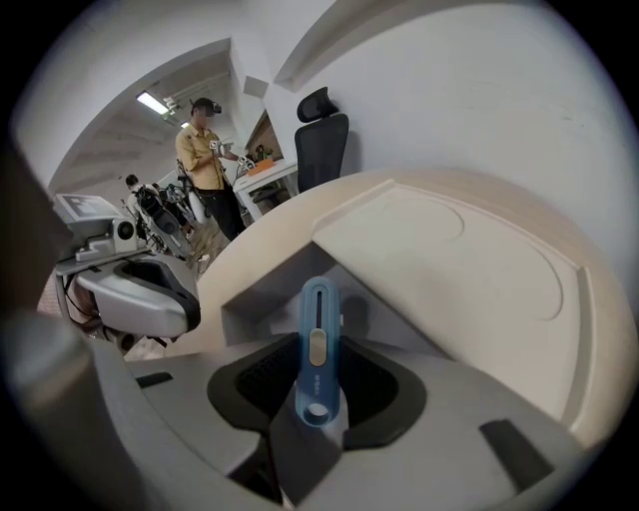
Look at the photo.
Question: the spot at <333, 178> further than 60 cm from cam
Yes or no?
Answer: Yes

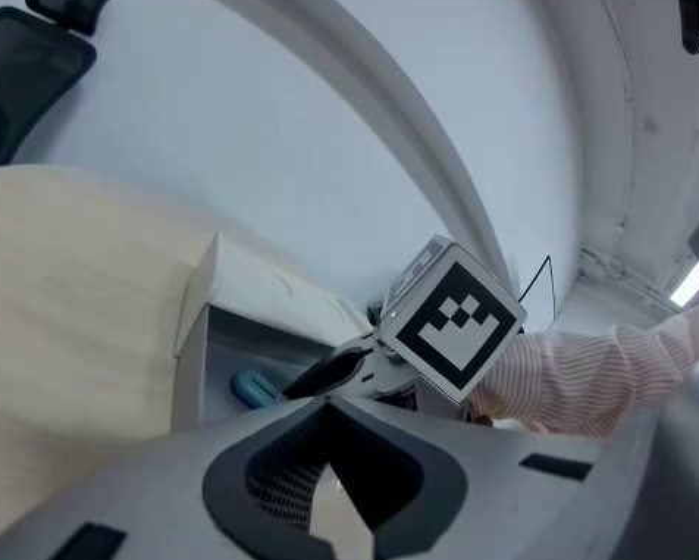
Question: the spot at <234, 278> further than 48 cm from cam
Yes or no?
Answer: No

